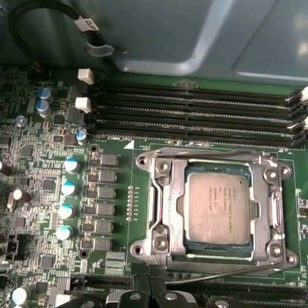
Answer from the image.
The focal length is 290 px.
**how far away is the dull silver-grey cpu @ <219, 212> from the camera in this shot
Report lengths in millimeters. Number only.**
177

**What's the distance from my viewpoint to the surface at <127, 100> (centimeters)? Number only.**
19.6

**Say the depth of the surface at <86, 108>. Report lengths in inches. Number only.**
6.9

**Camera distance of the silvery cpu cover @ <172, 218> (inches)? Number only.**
6.9

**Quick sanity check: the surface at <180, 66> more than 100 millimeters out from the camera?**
Yep

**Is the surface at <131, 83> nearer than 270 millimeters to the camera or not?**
Yep

